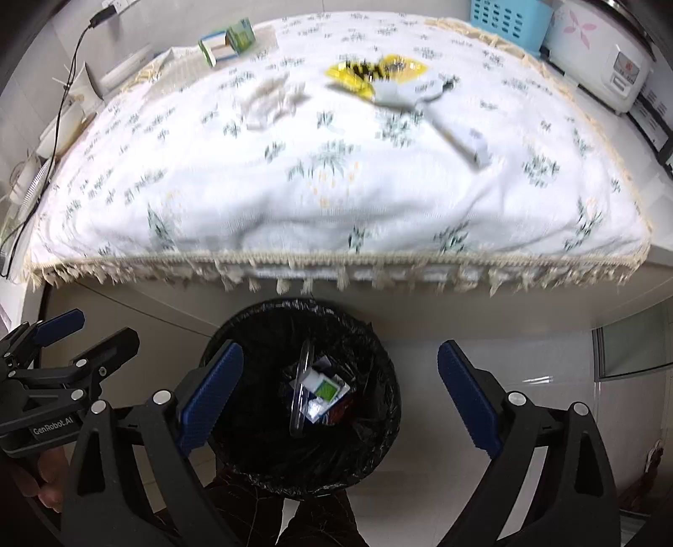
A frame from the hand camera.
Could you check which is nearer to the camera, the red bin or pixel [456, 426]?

No red bin in view, so I can't say.

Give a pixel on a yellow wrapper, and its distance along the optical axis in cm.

[370, 71], 16.6 cm

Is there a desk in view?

yep

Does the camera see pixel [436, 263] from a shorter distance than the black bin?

yep

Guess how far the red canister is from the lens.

I can't find the red canister in this picture.

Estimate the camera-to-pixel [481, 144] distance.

12.4 cm

